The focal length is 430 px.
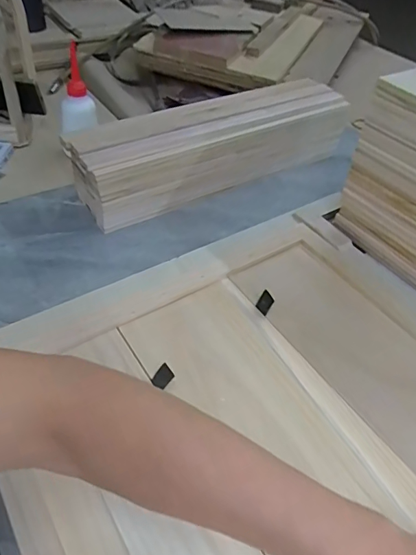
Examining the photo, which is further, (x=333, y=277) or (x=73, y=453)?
(x=333, y=277)

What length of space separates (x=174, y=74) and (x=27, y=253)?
0.527m

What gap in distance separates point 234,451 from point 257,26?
955 millimetres

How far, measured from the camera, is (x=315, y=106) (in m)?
0.678

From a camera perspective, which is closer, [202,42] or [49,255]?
[49,255]

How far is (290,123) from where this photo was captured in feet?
2.153

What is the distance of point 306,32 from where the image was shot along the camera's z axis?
992mm

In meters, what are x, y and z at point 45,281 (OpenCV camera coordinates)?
(-0.200, 0.006, 0.526)

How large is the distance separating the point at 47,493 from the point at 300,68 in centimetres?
89.8

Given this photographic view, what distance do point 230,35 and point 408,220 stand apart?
620 millimetres

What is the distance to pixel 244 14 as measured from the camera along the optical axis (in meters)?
1.055

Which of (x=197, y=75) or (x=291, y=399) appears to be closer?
(x=291, y=399)

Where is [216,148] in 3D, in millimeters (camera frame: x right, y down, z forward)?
(12, -182, 602)

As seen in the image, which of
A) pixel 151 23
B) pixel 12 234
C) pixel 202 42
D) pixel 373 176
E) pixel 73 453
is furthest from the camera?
pixel 151 23

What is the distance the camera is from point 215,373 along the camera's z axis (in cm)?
43.5

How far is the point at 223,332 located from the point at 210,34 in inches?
27.86

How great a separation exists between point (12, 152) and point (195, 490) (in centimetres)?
63.9

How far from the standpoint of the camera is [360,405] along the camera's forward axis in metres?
0.460

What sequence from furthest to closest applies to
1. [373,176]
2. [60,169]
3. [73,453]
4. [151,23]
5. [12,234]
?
[151,23]
[60,169]
[12,234]
[373,176]
[73,453]

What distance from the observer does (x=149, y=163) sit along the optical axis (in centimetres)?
55.5

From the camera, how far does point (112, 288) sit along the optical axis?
50.3 centimetres

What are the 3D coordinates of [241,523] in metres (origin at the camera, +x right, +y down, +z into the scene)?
(0.020, 0.143, 0.249)

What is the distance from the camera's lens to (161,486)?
9.89 inches
